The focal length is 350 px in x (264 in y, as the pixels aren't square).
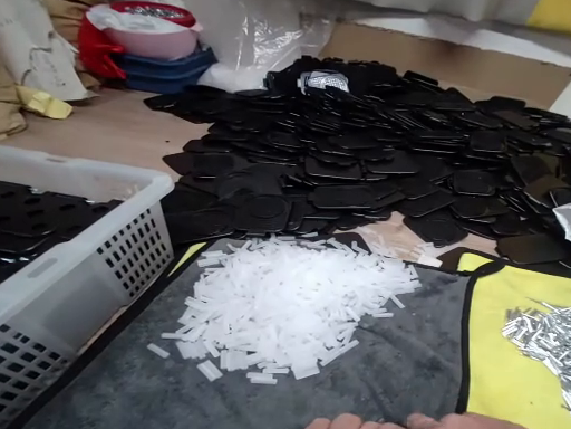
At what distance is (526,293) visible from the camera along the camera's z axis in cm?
31.3

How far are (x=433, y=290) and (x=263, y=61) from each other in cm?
71.9

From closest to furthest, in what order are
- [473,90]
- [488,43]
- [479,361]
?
[479,361], [488,43], [473,90]

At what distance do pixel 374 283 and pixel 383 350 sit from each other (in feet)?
0.279

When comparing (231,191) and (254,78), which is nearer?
(231,191)

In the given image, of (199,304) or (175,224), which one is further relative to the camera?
(175,224)

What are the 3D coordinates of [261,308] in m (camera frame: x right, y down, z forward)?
(-0.020, 0.111, 0.307)

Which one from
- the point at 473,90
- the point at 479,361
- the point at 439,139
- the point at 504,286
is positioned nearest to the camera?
the point at 479,361

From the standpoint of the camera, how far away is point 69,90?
747mm

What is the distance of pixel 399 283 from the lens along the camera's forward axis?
334mm

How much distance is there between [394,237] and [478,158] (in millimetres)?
259

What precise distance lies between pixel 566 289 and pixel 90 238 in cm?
43.4

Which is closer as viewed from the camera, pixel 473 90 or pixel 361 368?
pixel 361 368

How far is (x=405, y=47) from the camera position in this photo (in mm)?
755

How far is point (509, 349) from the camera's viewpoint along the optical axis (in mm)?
260

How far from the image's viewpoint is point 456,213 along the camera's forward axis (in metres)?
0.444

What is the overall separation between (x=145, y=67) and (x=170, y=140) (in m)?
0.260

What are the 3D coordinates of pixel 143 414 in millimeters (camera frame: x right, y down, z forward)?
(-100, 189, 247)

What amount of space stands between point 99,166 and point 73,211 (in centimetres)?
5.7

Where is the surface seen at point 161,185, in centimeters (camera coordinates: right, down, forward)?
(-9.9, -2.9, 32.3)

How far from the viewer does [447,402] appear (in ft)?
0.722

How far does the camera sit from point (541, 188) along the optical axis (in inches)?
17.58

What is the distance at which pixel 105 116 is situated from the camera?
73.7 centimetres
